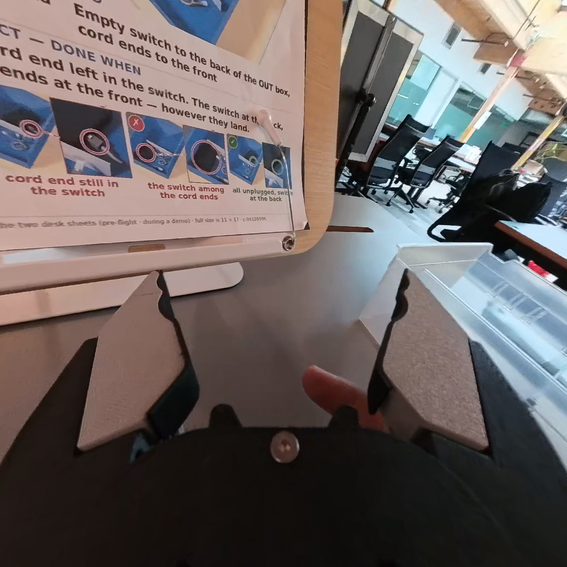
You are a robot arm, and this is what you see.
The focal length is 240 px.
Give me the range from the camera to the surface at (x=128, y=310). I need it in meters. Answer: 0.092 m
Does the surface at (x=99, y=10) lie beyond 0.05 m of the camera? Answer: yes
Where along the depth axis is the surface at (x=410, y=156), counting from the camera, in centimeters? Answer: 419.4 cm
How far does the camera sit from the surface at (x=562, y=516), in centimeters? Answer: 4.4 cm
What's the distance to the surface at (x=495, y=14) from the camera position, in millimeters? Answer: 4309 mm
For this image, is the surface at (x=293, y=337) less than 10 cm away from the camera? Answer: no
